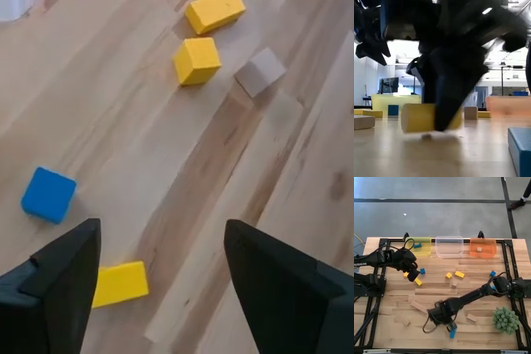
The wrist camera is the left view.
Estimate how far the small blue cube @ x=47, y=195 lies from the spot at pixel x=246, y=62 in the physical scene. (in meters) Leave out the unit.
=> 0.249
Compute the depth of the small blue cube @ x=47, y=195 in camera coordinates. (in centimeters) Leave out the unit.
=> 21.0
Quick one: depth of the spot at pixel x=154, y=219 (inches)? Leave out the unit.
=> 10.5
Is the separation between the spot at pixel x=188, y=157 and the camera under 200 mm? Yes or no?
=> no
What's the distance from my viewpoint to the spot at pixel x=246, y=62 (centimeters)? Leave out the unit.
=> 34.6
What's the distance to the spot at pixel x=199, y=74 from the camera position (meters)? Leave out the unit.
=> 0.296
